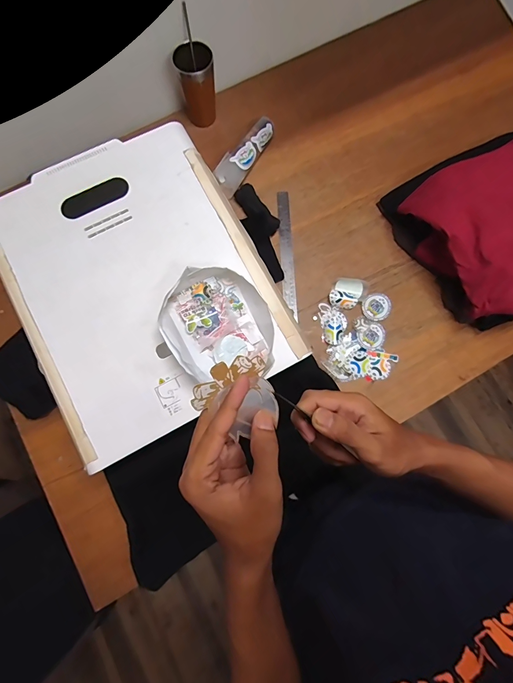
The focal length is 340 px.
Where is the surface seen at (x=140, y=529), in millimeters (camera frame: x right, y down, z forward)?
(-215, 349, 634)

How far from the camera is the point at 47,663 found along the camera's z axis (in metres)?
1.204

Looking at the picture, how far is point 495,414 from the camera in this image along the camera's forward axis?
4.878 ft

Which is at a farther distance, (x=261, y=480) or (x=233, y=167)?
(x=233, y=167)

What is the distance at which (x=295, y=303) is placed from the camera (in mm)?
748

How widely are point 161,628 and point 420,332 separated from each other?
143.8 cm

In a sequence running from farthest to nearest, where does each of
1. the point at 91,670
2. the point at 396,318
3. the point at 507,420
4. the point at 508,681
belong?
1. the point at 507,420
2. the point at 91,670
3. the point at 396,318
4. the point at 508,681

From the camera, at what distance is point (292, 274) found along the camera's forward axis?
0.759m

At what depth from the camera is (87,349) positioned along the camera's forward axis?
1.825 ft

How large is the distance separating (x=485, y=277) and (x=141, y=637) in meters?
1.660

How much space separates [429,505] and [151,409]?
401 mm

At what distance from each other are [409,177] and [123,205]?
25.51 inches

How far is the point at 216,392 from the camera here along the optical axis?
0.899ft

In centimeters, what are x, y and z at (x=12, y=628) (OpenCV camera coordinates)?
(-82.6, 97.0, 115.8)

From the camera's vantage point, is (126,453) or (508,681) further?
(126,453)

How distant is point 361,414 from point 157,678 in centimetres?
161.6

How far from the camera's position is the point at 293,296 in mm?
752

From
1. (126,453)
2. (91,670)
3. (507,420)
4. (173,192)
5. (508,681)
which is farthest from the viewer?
(507,420)

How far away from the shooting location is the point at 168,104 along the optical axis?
0.833m

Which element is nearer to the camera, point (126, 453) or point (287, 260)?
point (126, 453)

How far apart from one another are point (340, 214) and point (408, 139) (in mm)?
259

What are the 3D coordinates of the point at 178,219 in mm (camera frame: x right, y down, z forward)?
(-136, -212, 597)

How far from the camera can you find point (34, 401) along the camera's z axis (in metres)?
0.686
